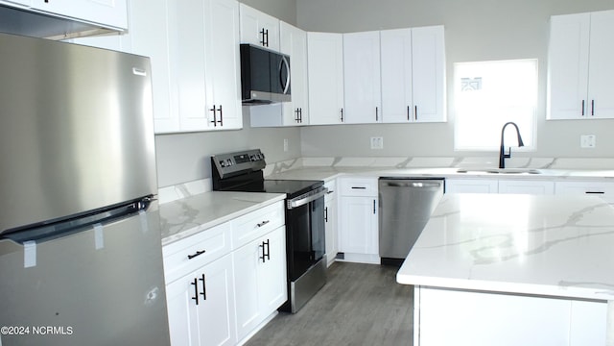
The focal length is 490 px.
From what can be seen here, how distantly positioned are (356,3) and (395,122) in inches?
53.5

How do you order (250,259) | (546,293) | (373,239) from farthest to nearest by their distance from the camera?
(373,239) > (250,259) > (546,293)

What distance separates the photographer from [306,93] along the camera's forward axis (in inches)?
183

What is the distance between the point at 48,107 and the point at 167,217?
1333 mm

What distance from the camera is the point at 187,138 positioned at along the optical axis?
11.0ft

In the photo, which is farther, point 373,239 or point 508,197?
point 373,239

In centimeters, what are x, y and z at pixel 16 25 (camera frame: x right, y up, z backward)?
(-100, 51, -168)

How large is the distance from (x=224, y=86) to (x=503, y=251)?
205 centimetres

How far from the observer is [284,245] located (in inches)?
132

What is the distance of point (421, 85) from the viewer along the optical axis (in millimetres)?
4539

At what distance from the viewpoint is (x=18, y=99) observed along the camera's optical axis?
4.06ft

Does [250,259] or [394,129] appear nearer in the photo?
[250,259]

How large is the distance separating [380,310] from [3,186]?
2754mm

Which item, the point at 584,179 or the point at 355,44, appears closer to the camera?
the point at 584,179

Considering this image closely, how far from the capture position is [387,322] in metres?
3.26

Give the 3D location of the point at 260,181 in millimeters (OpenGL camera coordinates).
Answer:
(-382, -67, -4016)

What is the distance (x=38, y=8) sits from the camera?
4.79 feet

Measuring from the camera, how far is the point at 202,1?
288cm

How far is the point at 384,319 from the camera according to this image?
331 centimetres

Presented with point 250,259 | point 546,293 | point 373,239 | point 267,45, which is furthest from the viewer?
point 373,239

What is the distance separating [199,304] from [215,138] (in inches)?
62.2

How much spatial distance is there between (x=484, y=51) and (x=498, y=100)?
493 millimetres

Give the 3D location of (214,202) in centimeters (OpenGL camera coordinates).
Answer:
(-57, -18, -303)
